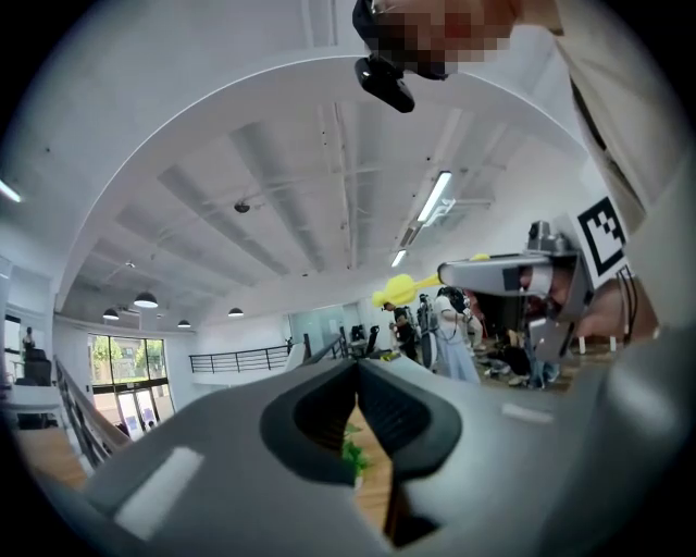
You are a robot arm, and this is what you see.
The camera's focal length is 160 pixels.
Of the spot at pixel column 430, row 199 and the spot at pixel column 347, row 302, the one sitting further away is the spot at pixel column 347, row 302.
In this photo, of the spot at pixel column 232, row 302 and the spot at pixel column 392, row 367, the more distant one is the spot at pixel column 232, row 302.
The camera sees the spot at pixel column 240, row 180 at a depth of 214 cm.
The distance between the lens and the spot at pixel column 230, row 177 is 203 cm.
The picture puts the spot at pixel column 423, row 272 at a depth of 610 cm.
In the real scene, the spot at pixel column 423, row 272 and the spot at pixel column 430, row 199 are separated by 406 cm, point to point.
